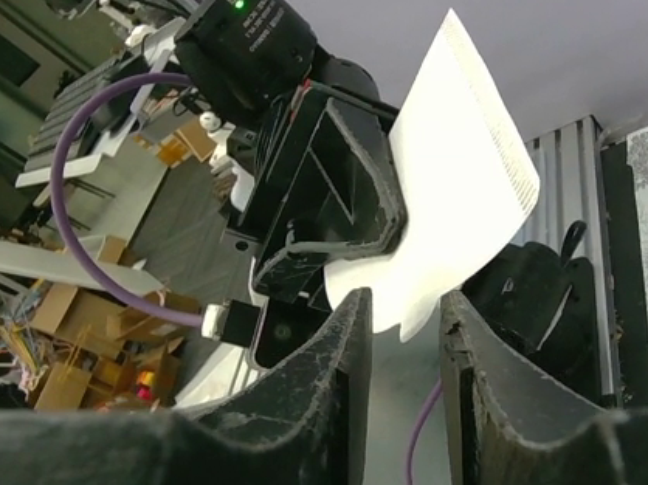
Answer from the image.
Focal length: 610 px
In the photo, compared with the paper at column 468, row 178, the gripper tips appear lower.
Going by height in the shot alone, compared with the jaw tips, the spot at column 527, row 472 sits lower.
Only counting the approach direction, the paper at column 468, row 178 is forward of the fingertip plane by 1.2 in.
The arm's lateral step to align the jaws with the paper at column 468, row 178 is 0.7 in to the right.
